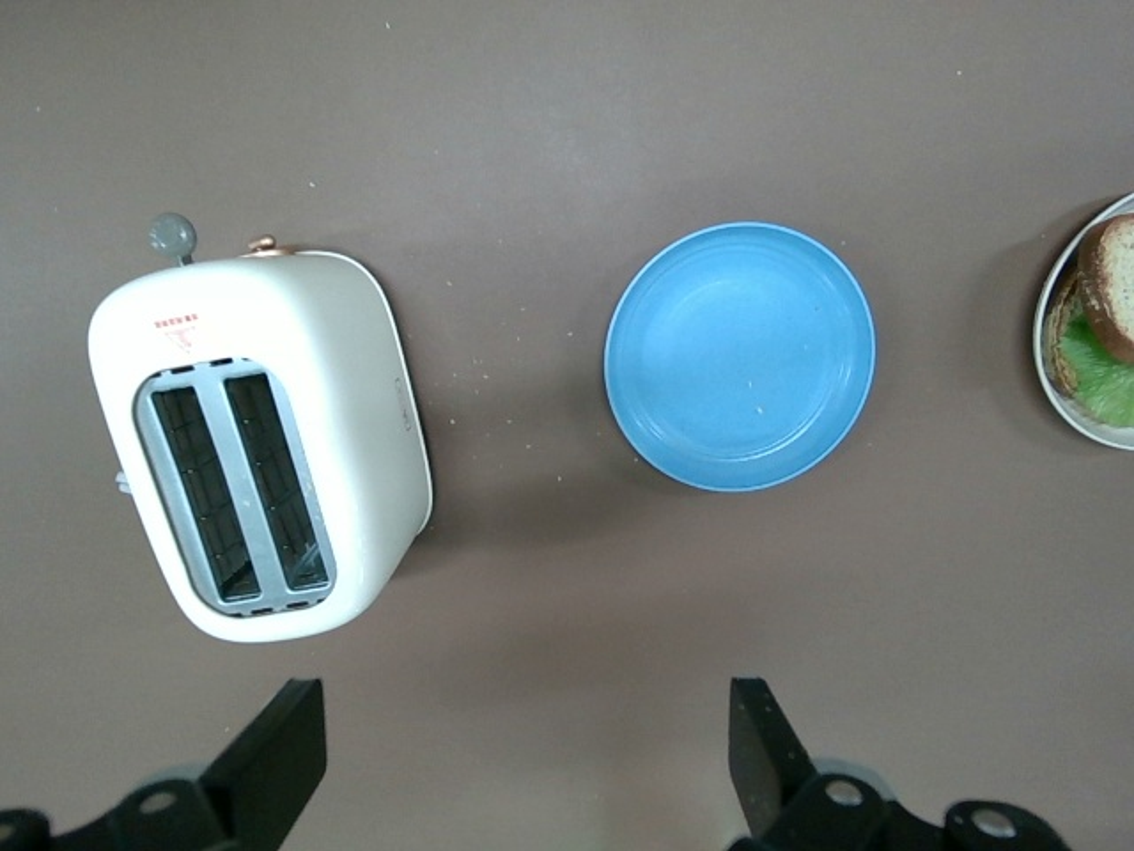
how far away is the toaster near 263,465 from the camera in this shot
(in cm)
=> Approximately 40.1 cm
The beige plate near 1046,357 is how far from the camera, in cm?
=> Approximately 51.0 cm
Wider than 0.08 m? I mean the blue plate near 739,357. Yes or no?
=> Yes
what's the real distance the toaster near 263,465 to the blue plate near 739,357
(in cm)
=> Approximately 33.9 cm
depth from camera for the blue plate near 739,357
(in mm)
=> Approximately 521 mm
